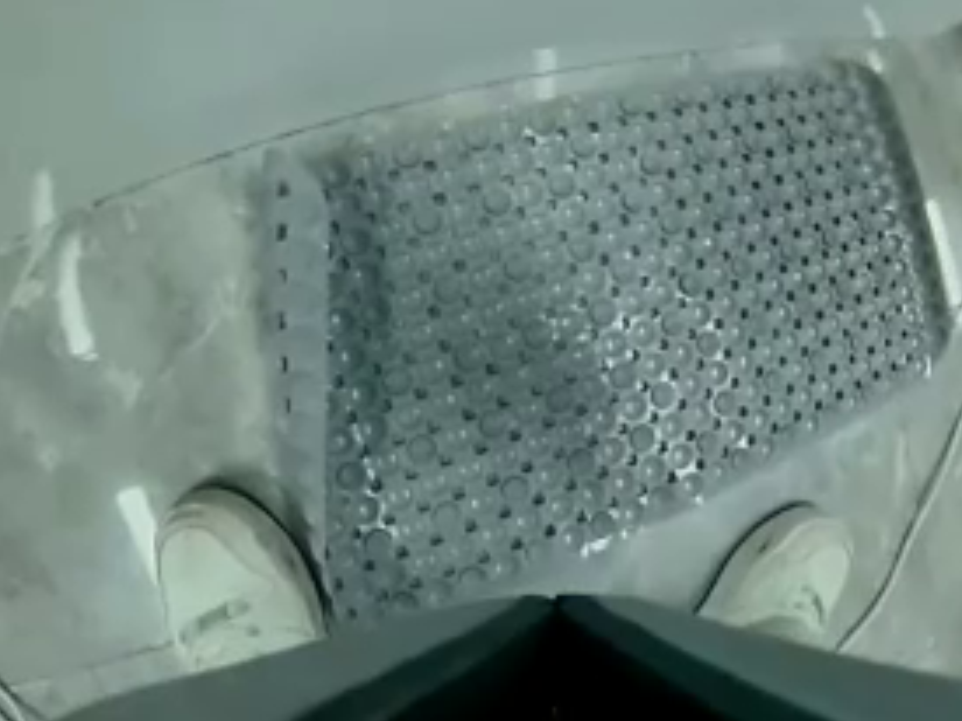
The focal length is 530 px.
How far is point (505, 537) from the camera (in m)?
0.402
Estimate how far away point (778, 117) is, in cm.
48.2
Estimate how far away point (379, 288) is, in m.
0.386
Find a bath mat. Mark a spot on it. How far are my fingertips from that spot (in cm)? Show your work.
Where the fingertips would meet: pixel (592, 588), depth ≈ 11.0 cm
Bath mat: pixel (610, 320), depth ≈ 43.0 cm
Forward = object depth - fingertip depth = 43.0 - 11.0 = 32.0 cm
Right of the fingertips ≈ 3.7 cm
Down from the fingertips ≈ -7.4 cm
Total distance = √(forward² + right² + down²) = √(32.0² + 3.7² + (-7.4)²) = 33.1 cm
